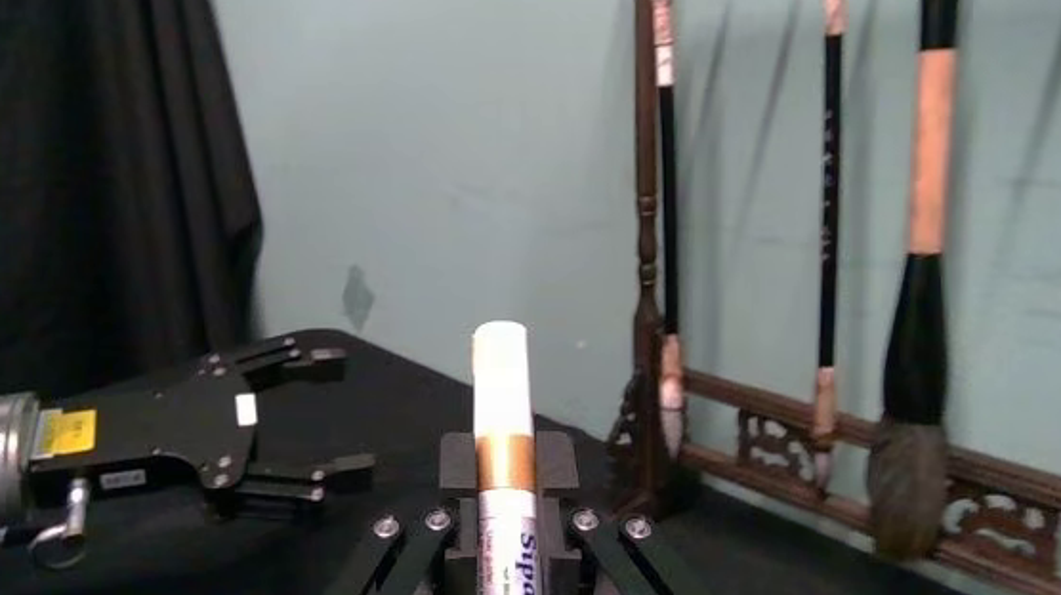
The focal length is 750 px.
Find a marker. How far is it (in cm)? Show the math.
Location: (510, 576)
Edges: (478, 464), (533, 462)
Apparent size = √((533 − 478)² + (464 − 462)²) = 55 px
Physical size ≈ 1.1 cm
Distance = focal length × physical size ÷ apparent size = 750 × 1.1 ÷ 55 = 15.0 cm
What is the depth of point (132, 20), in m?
0.902
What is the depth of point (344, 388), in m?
0.705
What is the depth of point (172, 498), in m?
0.520
